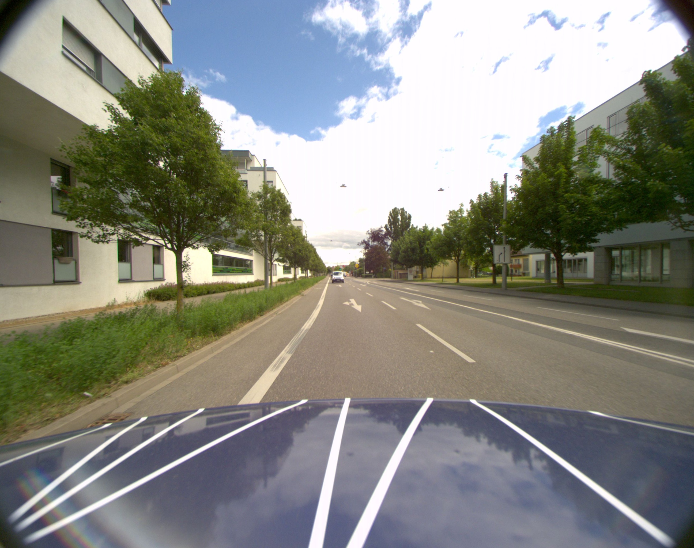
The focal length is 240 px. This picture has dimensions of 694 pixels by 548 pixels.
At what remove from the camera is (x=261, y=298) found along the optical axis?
10.4 meters

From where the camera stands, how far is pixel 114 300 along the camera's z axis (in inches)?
493

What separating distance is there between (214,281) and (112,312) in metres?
12.7

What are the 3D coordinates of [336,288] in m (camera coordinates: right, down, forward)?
(-1.28, 1.28, 26.75)

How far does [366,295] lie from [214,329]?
12608 millimetres

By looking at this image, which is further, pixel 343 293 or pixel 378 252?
pixel 378 252

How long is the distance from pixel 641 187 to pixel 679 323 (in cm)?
602

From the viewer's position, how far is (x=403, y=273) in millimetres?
70470

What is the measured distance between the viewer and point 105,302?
39.7ft

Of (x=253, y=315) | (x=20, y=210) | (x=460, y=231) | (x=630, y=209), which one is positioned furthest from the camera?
(x=460, y=231)

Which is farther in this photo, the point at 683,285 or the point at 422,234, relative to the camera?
the point at 422,234

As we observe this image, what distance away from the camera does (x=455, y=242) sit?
31.2m

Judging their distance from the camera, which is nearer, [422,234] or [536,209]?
[536,209]

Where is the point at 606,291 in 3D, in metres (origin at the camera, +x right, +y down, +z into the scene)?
(17.76, 1.00, 16.74)

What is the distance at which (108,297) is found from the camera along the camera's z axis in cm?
1224

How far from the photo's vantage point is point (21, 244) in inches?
350

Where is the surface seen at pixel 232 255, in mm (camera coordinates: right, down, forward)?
(-12993, -2325, 27188)

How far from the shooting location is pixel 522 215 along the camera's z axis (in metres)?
18.0

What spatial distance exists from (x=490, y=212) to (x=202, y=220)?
26.7 meters

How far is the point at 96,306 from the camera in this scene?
38.1ft

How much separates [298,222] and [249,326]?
211ft

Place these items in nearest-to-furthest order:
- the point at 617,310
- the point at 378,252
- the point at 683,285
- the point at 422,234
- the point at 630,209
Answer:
the point at 617,310
the point at 630,209
the point at 683,285
the point at 422,234
the point at 378,252

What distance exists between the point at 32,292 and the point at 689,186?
2541 cm
